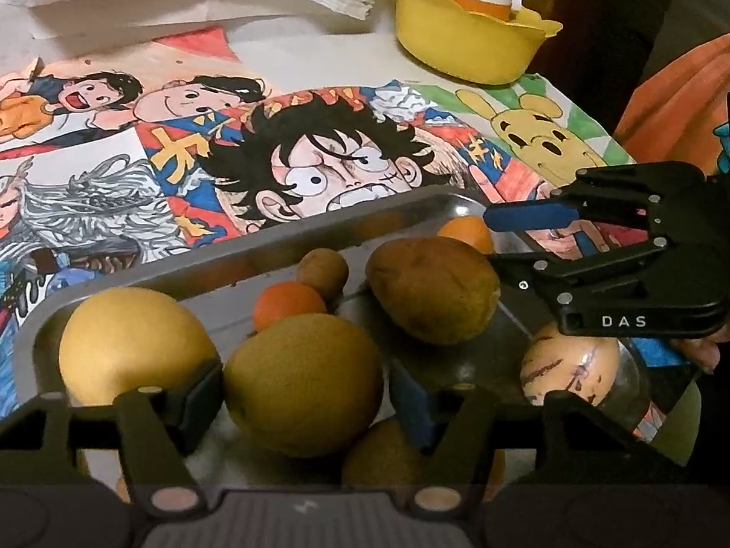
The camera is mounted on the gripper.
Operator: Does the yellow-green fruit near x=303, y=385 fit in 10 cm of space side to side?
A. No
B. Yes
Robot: B
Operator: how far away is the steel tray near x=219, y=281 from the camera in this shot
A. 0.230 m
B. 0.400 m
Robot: A
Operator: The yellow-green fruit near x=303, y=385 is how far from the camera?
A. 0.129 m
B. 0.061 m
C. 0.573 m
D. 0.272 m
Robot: A
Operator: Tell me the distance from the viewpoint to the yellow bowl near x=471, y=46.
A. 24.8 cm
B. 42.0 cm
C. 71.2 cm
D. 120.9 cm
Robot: B
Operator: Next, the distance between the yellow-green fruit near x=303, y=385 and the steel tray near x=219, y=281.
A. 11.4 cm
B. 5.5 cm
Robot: A
